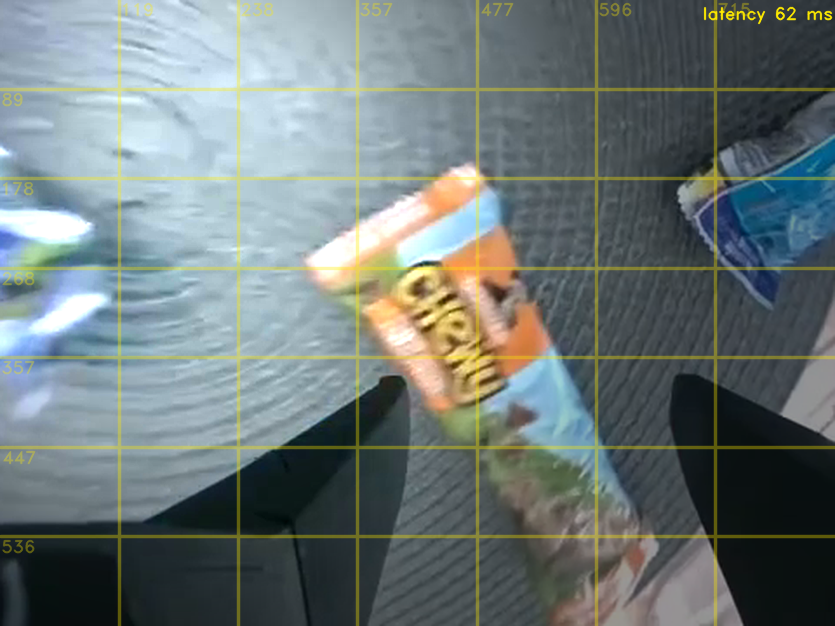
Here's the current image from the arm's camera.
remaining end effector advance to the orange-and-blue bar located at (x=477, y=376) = 1.9 cm
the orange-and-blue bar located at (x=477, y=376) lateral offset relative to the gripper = left: 1.6 cm
